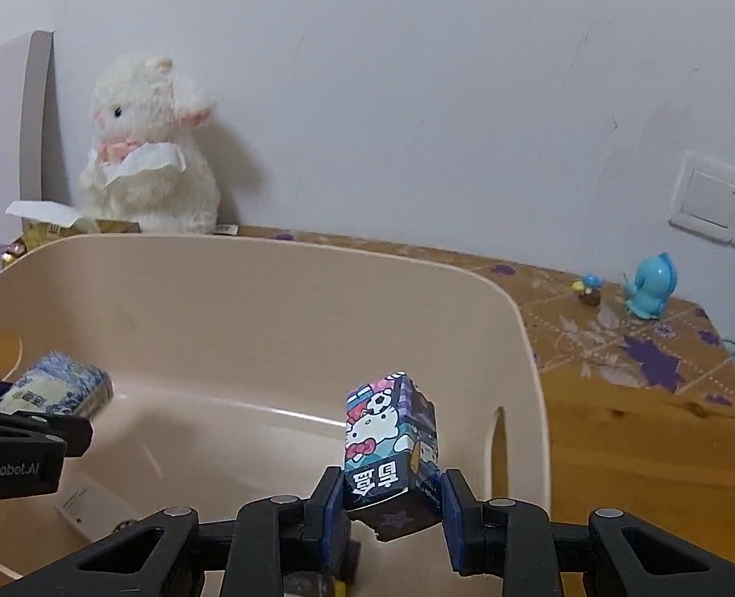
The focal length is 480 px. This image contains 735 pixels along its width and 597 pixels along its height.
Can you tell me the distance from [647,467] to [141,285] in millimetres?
361

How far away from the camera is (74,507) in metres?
0.230

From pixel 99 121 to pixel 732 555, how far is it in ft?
2.184

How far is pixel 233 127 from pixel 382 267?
0.368m

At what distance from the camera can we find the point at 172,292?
0.947 feet

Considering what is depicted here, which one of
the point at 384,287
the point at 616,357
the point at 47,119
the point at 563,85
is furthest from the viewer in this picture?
the point at 47,119

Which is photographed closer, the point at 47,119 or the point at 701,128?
the point at 701,128

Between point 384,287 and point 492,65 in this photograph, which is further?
point 492,65

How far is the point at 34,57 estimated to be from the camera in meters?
0.484

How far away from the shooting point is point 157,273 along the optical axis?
284mm

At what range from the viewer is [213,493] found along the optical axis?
0.257m

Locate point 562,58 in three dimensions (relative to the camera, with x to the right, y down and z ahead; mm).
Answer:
(191, -251, 425)

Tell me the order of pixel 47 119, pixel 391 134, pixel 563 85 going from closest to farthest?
1. pixel 563 85
2. pixel 391 134
3. pixel 47 119

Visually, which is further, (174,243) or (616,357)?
(616,357)

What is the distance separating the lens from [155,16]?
475mm

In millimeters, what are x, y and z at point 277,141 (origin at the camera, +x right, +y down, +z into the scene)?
(-103, -180, 529)

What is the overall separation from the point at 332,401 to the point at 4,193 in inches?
22.88

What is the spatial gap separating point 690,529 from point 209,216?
21.41 inches

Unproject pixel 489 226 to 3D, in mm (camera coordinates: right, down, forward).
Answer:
(134, -81, 527)

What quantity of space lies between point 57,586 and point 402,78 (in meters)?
0.506

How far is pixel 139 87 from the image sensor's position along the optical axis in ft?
1.402

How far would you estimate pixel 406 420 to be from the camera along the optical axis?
128mm

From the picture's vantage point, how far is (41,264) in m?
0.272
